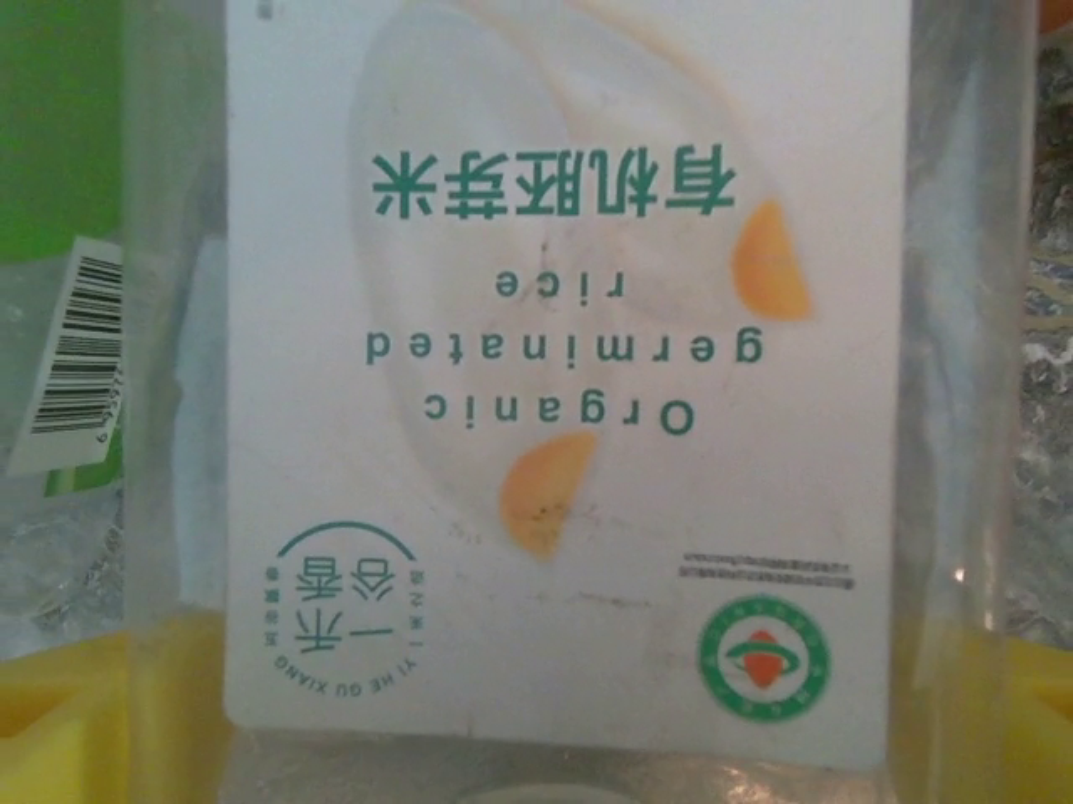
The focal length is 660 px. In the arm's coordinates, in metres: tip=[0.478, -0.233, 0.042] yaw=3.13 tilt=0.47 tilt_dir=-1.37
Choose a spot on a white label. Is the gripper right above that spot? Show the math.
White label: pixel (570, 335)
Where the gripper would land: (553, 650)
Offset right in the picture ≈ 0.005 m
Offset up in the picture ≈ 0.041 m
Picture right, in the arm's axes = (cos(yaw), sin(yaw)) = (cos(3.13), sin(3.13)) = (-1.000, 0.012)
Picture up, in the arm's axes = (-sin(yaw), cos(yaw)) = (-0.012, -1.000)
Move = offset right × picture right + offset up × picture up = 0.005 × (-1.000, 0.012) + 0.041 × (-0.012, -1.000) = (-0.005, -0.041) m
New position = tip + move = (0.478, -0.233) + (-0.005, -0.041) = (0.473, -0.274) m
Length of the move = √((-0.005)² + (-0.041)²) = 0.041 m
Lined up (within 0.02 m)? 0.041 ≥ 0.02, so no
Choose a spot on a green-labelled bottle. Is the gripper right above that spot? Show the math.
Green-labelled bottle: pixel (59, 136)
Where the gripper would land: (553, 650)
Offset right in the picture ≈ -0.054 m
Offset up in the picture ≈ 0.065 m
Picture right, in the arm's axes = (cos(yaw), sin(yaw)) = (cos(3.13), sin(3.13)) = (-1.000, 0.012)
Picture up, in the arm's axes = (-sin(yaw), cos(yaw)) = (-0.012, -1.000)
Move = offset right × picture right + offset up × picture up = -0.054 × (-1.000, 0.012) + 0.065 × (-0.012, -1.000) = (0.053, -0.066) m
New position = tip + move = (0.478, -0.233) + (0.053, -0.066) = (0.531, -0.299) m
Length of the move = √(0.053² + (-0.066)²) = 0.085 m
Lined up (within 0.02 m)? 0.085 ≥ 0.02, so no
